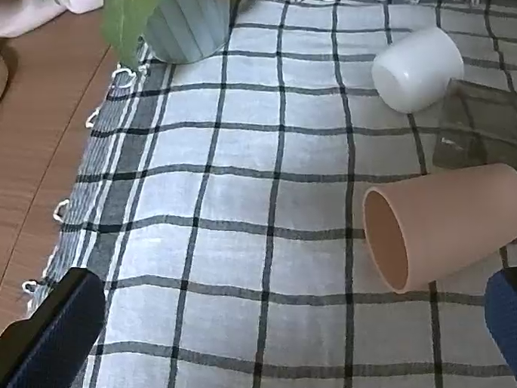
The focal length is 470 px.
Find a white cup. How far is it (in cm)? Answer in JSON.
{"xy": [416, 69], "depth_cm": 38.7}
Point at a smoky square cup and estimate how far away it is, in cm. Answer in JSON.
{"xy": [491, 128], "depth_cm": 34.8}
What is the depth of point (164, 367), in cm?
28.6
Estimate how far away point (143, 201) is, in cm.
37.9
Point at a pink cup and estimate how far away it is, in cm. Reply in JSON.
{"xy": [446, 223], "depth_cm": 27.8}
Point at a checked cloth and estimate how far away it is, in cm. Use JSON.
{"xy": [269, 352], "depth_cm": 29.2}
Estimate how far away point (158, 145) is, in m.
0.422
